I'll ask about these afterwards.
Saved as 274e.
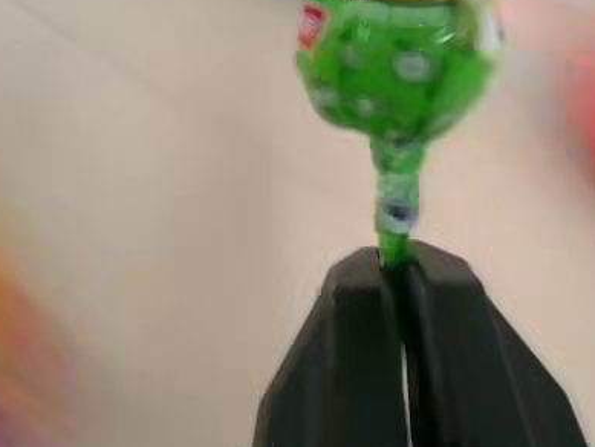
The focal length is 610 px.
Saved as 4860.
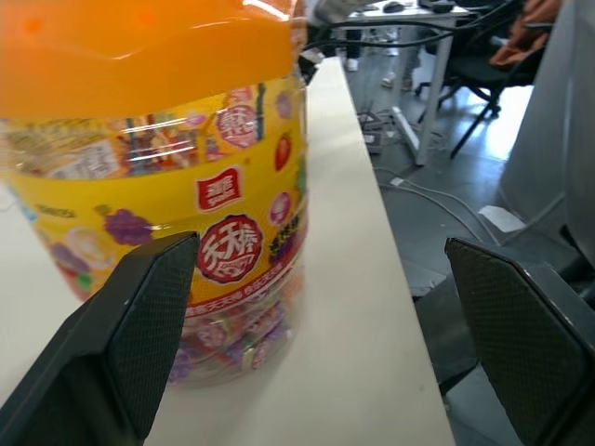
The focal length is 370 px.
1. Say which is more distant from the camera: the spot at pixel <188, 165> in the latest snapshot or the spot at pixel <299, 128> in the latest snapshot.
spot at pixel <299, 128> in the latest snapshot
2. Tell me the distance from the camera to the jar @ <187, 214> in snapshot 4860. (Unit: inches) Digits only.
4.6
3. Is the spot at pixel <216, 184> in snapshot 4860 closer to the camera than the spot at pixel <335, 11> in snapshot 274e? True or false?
false
